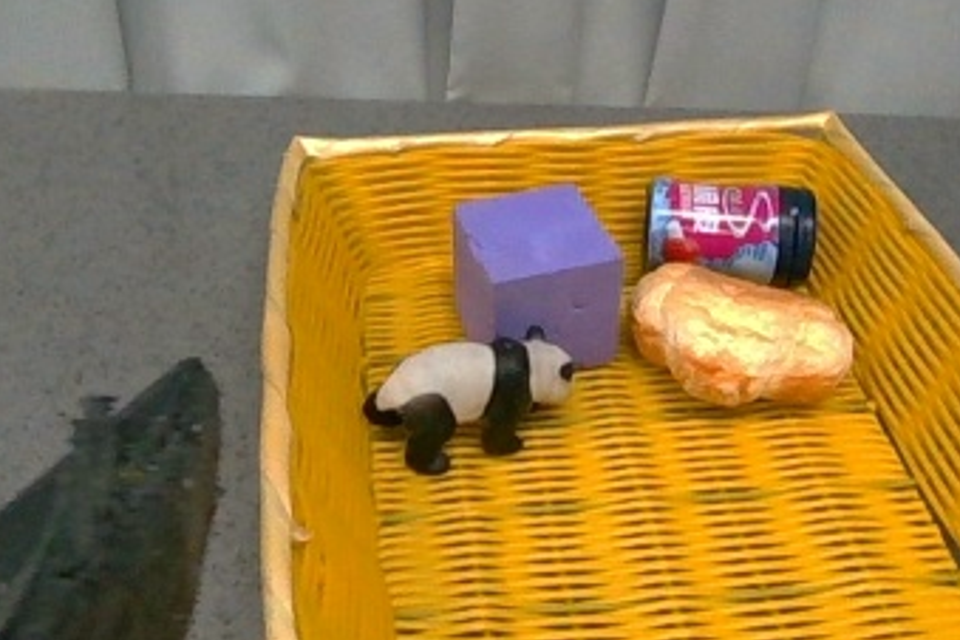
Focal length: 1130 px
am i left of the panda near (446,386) Nope
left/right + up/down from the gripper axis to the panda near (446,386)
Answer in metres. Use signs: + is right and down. -0.033, 0.214
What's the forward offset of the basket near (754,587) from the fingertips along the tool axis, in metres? 0.202
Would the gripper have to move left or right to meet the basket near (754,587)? right
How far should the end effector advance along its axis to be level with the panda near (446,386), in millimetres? 259
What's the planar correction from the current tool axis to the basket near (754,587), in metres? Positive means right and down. 0.080, 0.260
